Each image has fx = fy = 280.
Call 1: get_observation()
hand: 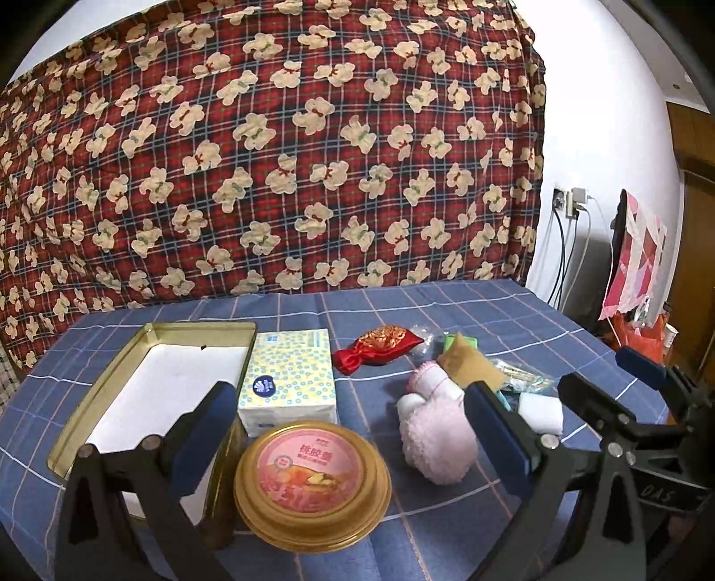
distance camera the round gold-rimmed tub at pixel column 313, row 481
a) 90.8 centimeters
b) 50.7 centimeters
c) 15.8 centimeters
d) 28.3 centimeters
c
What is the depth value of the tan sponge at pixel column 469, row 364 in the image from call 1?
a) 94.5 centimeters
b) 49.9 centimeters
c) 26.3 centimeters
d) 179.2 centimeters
c
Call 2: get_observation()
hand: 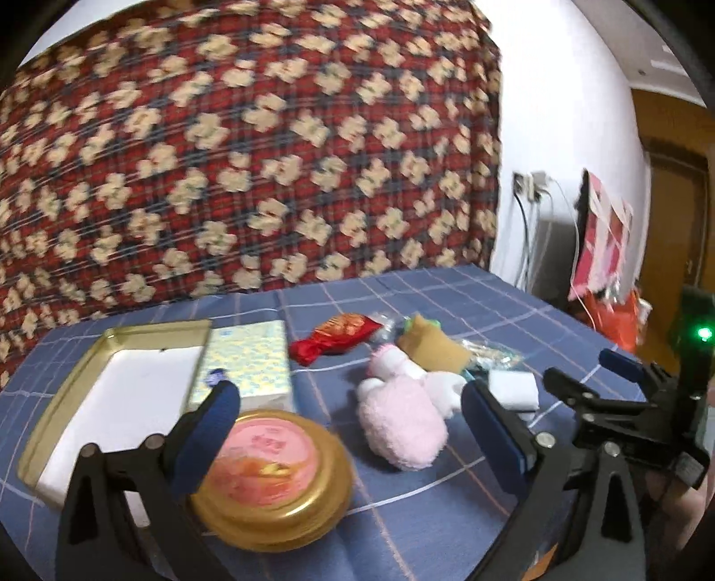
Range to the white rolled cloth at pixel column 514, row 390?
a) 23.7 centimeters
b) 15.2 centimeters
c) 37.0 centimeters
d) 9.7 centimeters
a
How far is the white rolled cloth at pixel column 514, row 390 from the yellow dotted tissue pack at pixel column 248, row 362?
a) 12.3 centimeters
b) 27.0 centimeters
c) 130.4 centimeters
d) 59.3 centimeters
b
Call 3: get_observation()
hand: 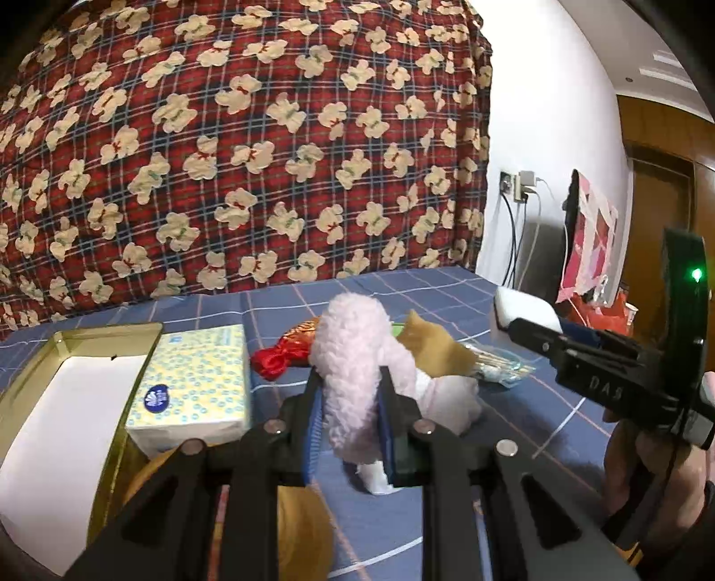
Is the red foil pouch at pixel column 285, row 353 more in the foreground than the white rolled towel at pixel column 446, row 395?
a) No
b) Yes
a
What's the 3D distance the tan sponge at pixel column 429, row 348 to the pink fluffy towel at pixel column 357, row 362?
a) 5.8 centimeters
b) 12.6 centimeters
b
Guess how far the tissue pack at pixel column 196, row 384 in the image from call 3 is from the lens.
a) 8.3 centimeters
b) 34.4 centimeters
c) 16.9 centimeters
c
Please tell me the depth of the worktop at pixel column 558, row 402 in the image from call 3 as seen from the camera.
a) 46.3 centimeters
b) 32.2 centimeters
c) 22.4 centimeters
c
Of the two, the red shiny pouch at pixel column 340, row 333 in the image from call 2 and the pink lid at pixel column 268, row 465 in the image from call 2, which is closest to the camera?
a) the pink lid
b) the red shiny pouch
a
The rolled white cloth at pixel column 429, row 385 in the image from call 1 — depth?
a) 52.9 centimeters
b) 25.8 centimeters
b
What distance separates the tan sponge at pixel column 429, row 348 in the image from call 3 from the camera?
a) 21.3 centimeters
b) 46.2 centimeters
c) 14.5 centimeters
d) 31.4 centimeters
a
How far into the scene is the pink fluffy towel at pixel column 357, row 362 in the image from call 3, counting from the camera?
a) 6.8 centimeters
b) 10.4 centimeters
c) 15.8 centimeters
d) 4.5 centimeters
b
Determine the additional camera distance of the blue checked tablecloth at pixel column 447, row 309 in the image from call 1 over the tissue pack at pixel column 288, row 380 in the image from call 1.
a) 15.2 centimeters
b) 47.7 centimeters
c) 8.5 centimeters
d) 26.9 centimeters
d
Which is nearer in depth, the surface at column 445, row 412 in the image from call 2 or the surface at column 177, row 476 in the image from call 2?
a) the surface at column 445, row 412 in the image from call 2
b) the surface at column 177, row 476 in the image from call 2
b
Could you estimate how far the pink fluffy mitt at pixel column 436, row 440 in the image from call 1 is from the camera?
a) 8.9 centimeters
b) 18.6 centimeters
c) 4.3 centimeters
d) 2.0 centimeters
b
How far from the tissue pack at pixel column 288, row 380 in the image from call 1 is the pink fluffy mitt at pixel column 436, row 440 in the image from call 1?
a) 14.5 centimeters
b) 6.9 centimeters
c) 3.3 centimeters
a
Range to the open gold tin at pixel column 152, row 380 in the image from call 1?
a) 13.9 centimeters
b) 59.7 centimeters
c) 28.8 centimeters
c
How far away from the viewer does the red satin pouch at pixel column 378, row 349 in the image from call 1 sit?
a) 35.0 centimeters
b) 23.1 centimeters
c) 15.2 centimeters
a
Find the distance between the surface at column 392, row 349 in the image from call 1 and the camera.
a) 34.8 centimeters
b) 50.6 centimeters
a
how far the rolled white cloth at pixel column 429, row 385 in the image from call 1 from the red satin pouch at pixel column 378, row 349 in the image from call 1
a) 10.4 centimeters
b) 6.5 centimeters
a
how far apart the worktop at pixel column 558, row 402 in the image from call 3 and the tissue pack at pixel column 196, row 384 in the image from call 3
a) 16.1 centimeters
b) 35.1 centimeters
b
